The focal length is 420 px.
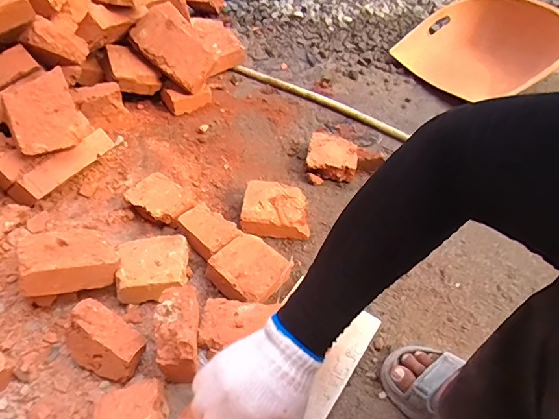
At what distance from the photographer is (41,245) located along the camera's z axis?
2.122 ft

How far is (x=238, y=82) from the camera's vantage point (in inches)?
45.94

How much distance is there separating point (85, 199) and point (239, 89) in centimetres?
51.7

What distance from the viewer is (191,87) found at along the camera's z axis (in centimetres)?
101.0

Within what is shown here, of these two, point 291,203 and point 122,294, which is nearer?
point 122,294

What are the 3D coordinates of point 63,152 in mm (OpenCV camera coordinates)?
(-416, -110, 805)

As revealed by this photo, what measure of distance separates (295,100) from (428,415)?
819 millimetres

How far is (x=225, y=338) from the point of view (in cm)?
62.0

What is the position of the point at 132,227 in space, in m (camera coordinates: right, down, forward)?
(-0.285, 0.036, 0.807)

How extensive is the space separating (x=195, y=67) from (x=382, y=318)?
0.701 meters

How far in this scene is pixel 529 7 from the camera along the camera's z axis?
4.603ft

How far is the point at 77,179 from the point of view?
2.898 ft

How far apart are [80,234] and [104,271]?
0.287ft

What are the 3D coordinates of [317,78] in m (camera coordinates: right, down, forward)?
(0.109, -0.381, 1.218)

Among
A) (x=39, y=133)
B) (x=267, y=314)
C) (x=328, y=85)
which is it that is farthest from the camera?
(x=328, y=85)

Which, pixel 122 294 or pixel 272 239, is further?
pixel 272 239

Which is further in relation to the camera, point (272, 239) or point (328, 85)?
point (328, 85)

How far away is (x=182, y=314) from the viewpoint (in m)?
0.568

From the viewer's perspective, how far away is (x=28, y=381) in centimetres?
59.8

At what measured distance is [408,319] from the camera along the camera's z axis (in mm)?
722

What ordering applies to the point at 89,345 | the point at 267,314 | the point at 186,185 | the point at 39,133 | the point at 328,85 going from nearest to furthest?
the point at 89,345 < the point at 267,314 < the point at 39,133 < the point at 186,185 < the point at 328,85

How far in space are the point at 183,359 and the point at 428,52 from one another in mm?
1228

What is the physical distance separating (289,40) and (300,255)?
2.604 feet
